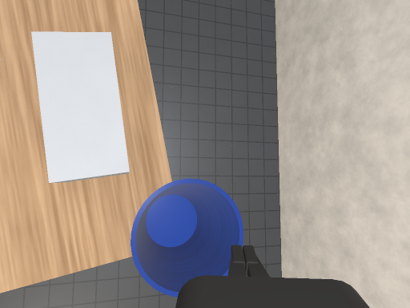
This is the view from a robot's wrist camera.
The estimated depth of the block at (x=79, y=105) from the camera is 0.191 m.
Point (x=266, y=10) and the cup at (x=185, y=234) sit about 0.254 m from each other.
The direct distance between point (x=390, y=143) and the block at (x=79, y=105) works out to 0.545 m.
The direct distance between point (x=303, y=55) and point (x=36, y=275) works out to 0.797 m.
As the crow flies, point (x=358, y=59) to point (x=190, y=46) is 0.482 m.
